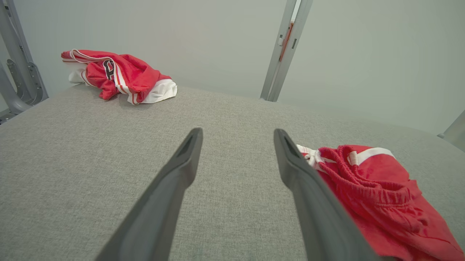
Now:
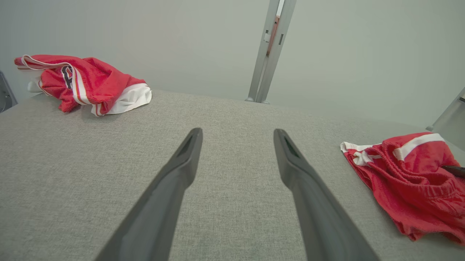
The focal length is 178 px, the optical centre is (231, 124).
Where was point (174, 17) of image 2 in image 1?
[196, 21]
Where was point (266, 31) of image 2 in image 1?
[280, 35]
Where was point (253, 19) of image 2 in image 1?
[269, 24]
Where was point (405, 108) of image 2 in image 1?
[415, 114]
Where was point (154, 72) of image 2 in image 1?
[173, 71]
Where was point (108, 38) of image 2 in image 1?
[134, 38]
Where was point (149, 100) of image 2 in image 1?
[175, 94]
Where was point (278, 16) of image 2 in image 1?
[292, 21]
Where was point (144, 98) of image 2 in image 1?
[171, 92]
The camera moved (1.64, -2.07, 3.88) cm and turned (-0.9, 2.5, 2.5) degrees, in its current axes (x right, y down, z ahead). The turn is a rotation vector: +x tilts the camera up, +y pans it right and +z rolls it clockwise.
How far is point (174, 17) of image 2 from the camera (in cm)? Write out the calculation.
In image 1: (196, 21)
Lens distortion: small
Corrected for the turn = (196, 21) rotated by (0.9, -2.5, -2.5) degrees = (183, 18)
Shift in x = 183 - 174 = 9 px, too small to triangulate
Estimated depth ~ 57.4 cm
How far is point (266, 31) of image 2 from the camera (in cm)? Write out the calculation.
In image 1: (280, 35)
Lens distortion: small
Corrected for the turn = (280, 35) rotated by (0.9, -2.5, -2.5) degrees = (268, 31)
Shift in x = 268 - 266 = 2 px, too small to triangulate
Estimated depth ~ 61.1 cm
